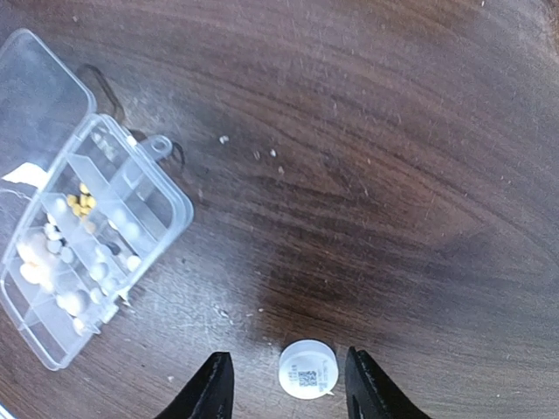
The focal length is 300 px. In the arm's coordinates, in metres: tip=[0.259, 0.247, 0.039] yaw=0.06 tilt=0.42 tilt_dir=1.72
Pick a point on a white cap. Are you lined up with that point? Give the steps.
White cap: pixel (307, 361)
Going straight down, the gripper lands at: (291, 332)
Error right in the image ≈ 0.007 m
Error up in the image ≈ -0.009 m
Image right, in the arm's axes = (cos(yaw), sin(yaw)) = (cos(0.06), sin(0.06)) = (0.998, 0.060)
Image up, in the arm's axes = (-sin(yaw), cos(yaw)) = (-0.060, 0.998)
Move = error right * image right + error up * image up = 0.007 * (0.998, 0.060) + (-0.009) * (-0.060, 0.998) = (0.008, -0.009) m
New position = tip + move = (0.259, 0.247) + (0.008, -0.009) = (0.267, 0.238) m
Length of the move = sqrt(0.008^2 + (-0.009)^2) = 0.012 m
Lined up (within 0.02 m)? 0.012 < 0.02, so yes
